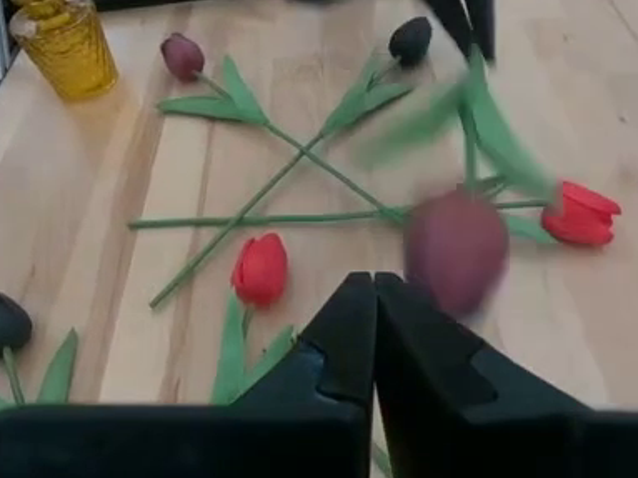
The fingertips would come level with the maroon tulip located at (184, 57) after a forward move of 402 mm.
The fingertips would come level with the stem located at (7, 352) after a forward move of 174 mm.
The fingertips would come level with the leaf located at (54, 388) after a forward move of 157 mm.
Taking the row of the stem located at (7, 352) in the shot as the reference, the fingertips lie above it.
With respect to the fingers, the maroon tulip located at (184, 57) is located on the left.
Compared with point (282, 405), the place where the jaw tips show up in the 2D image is higher.
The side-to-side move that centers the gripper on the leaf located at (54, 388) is 169 mm left.
